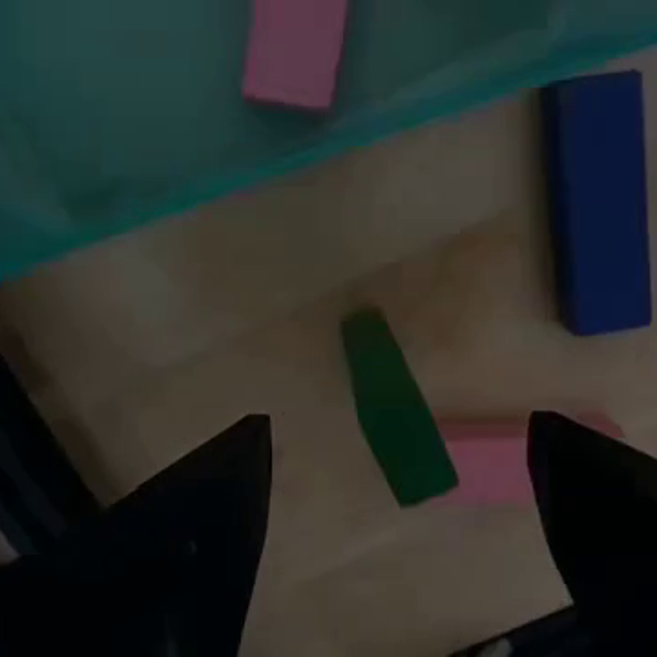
### Always grabbing the leftmost remaining item in view, which of the pink block at (x=283, y=66) or the blue block at (x=592, y=106) gets picked second? Answer in JSON.
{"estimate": "the blue block"}

### Which side of the pink block at (x=283, y=66) would I tap, left or right as seen in the image, to move it farther from the blue block at (x=592, y=106)? Answer in JSON.
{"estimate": "right"}

